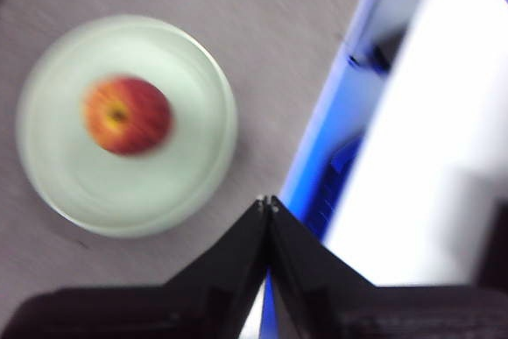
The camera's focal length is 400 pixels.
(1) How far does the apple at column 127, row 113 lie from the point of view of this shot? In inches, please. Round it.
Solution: ~13 in
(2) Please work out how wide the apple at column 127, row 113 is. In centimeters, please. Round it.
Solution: ~7 cm
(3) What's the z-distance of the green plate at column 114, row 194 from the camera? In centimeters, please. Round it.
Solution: ~38 cm
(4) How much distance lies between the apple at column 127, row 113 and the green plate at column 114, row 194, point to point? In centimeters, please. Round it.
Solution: ~9 cm
